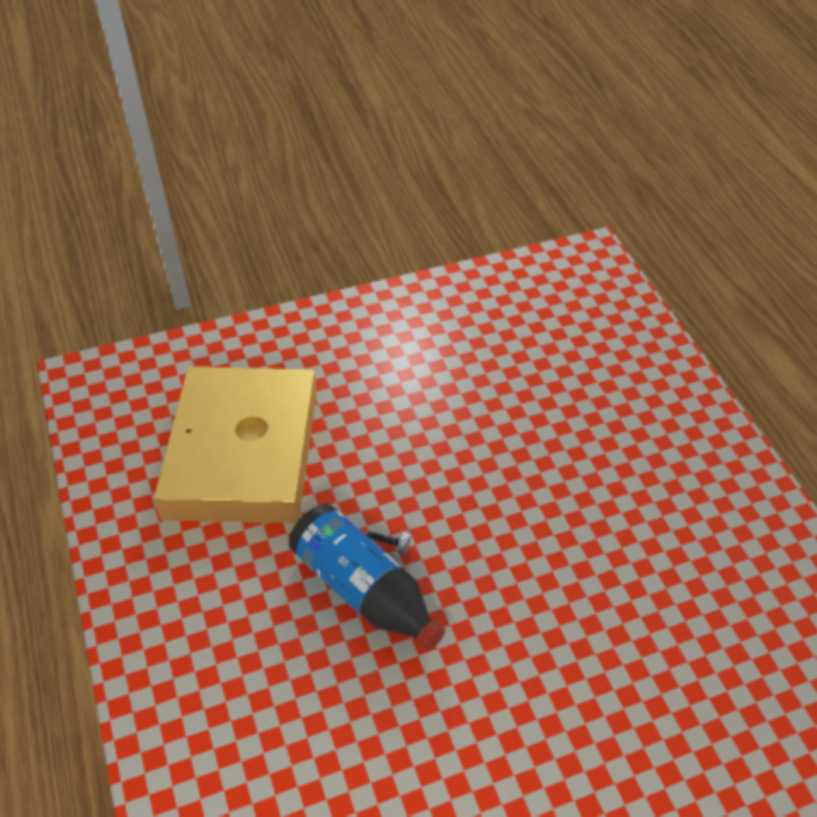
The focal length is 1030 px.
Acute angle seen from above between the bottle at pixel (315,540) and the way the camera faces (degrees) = 42
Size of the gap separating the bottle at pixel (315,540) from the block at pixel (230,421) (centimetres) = 4
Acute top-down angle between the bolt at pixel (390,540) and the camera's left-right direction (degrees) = 19
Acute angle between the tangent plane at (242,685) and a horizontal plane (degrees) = 0
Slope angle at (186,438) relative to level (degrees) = 1
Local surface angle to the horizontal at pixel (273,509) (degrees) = 89
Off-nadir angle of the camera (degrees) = 41
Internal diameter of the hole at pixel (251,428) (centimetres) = 4
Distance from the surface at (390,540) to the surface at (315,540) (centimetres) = 10
